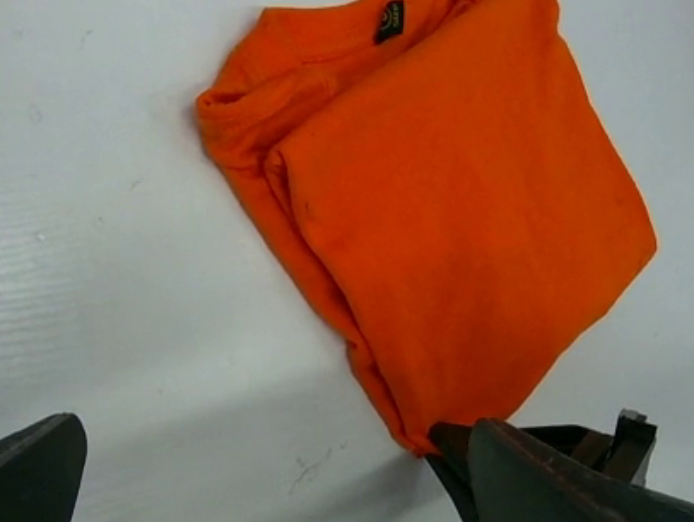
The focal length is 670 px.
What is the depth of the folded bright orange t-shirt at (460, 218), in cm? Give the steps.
Real size ≈ 22.1 cm
Endpoints: (342, 5), (546, 372)
Apparent size = √((546 − 342)² + (372 − 5)²) = 420 px
Distance = focal length × real size ÷ apparent size = 670 × 22.1 ÷ 420 = 35.3 cm
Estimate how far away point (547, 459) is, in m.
0.113
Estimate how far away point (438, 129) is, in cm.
32.3
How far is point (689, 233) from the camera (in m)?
0.501
